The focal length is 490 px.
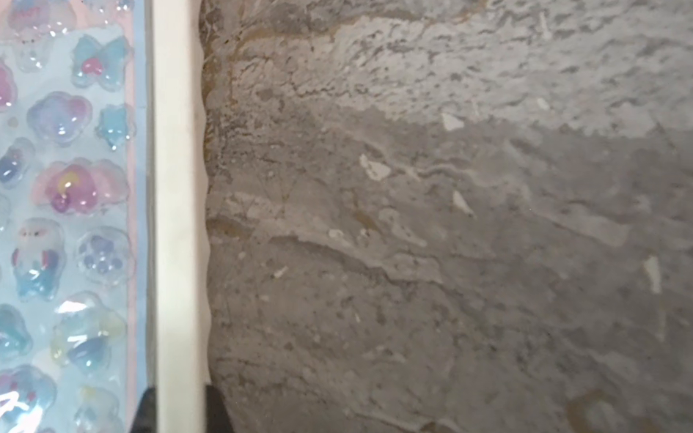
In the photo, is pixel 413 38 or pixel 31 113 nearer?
pixel 31 113

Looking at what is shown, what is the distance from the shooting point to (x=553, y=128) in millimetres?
126

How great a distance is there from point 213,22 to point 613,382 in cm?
11.7

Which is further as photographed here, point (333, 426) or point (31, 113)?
point (333, 426)

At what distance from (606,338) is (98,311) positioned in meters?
0.109

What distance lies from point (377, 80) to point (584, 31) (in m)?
0.043

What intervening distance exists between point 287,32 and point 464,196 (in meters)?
0.057

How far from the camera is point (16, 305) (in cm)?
10.9

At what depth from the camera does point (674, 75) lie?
125 millimetres

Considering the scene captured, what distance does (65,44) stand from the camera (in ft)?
0.354

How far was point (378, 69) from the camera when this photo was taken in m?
0.128

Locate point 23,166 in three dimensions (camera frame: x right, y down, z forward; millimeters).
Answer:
(-80, -10, 107)

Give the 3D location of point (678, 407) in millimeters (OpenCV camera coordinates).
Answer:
(59, 32, 125)

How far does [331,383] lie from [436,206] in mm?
46

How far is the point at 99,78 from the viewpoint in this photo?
4.33 inches

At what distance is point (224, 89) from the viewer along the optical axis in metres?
0.130

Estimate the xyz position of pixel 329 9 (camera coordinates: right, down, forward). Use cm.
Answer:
(-0.4, -5.0, 12.9)

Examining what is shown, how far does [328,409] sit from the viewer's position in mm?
129

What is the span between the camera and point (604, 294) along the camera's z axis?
0.413 ft

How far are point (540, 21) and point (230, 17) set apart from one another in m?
0.074

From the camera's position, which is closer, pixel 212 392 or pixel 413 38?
pixel 212 392
